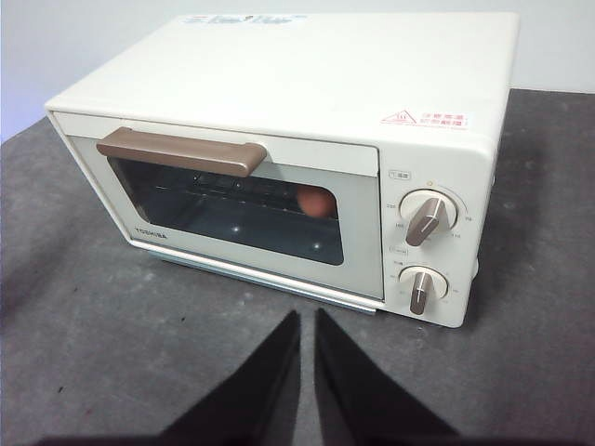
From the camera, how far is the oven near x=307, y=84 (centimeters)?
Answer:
Depth: 31.5 cm.
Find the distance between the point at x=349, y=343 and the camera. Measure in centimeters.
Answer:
The camera is 9.9 cm from the point at x=349, y=343.
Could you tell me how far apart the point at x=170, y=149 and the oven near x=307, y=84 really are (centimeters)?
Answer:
Just about 11.2 cm.
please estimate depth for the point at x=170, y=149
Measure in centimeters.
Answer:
30.3 cm or so.
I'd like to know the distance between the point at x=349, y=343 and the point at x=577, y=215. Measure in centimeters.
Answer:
About 45.5 cm apart.
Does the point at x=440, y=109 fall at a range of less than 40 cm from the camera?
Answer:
yes
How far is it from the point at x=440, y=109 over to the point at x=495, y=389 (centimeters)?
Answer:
Somewhere around 22.5 cm.
